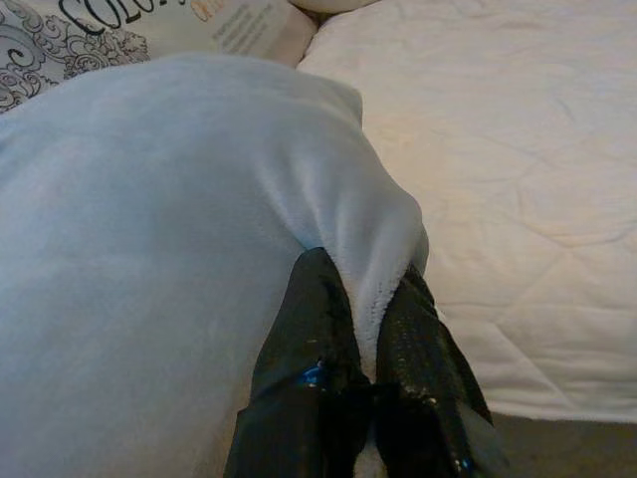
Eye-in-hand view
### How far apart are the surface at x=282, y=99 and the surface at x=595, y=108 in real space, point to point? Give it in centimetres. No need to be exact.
The distance is about 36 cm.

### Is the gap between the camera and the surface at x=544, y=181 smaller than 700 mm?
Yes.

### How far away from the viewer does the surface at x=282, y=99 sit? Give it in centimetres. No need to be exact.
The surface at x=282, y=99 sits about 14 cm away.

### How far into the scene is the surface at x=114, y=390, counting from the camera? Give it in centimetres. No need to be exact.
Roughly 8 cm from the viewpoint.

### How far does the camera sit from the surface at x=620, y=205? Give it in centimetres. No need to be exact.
29 cm from the camera.

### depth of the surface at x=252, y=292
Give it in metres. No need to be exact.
0.10 m, roughly.

